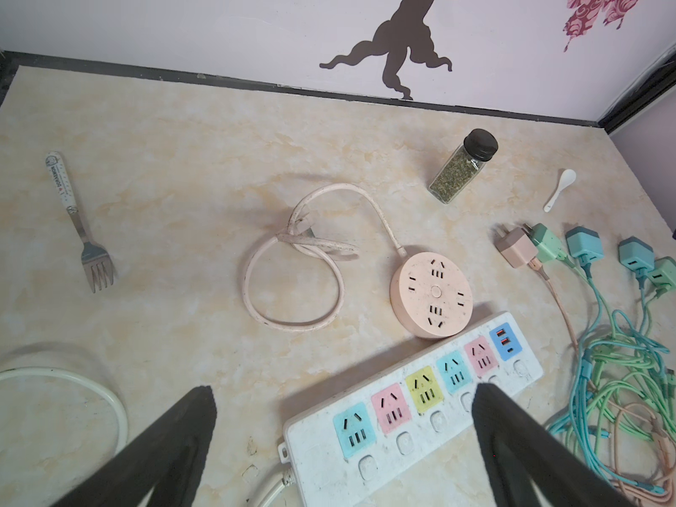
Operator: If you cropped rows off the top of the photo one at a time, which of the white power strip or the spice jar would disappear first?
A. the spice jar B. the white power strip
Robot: A.
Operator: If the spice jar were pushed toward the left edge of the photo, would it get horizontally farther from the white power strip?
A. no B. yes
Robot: A.
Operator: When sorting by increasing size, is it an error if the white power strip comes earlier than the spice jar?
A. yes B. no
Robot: A.
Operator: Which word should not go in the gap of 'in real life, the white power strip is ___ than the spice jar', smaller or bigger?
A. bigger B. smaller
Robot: B.
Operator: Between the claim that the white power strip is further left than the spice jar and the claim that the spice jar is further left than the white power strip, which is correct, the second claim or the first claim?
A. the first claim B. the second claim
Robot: A.
